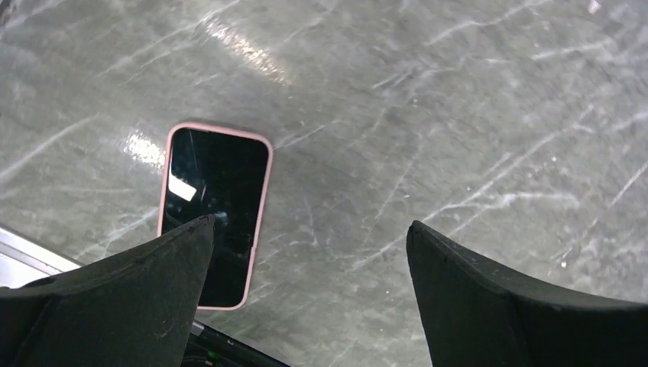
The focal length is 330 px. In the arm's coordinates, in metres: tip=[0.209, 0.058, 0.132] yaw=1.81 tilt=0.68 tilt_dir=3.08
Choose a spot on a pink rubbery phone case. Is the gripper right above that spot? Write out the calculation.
Pink rubbery phone case: pixel (185, 125)
Going straight down, the gripper lands at: (280, 170)
Offset right in the picture ~ -0.068 m
Offset up in the picture ~ 0.037 m
Picture right, in the arm's axes = (cos(yaw), sin(yaw)) = (cos(1.81), sin(1.81)) = (-0.237, 0.972)
Picture up, in the arm's axes = (-sin(yaw), cos(yaw)) = (-0.972, -0.237)
Move = offset right * picture right + offset up * picture up = -0.068 * (-0.237, 0.972) + 0.037 * (-0.972, -0.237) = (-0.020, -0.075) m
Goal = tip + move = (0.209, 0.058) + (-0.020, -0.075) = (0.189, -0.017) m
Length of the move = sqrt((-0.020)**2 + (-0.075)**2) = 0.078 m
Lined up (within 0.02 m)? 0.078 >= 0.02, so no
